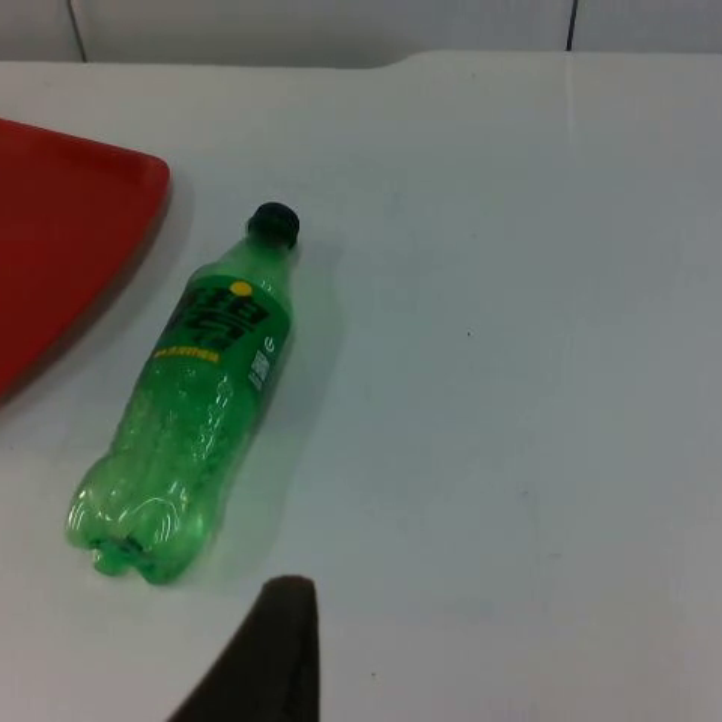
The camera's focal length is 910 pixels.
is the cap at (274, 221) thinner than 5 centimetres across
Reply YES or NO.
YES
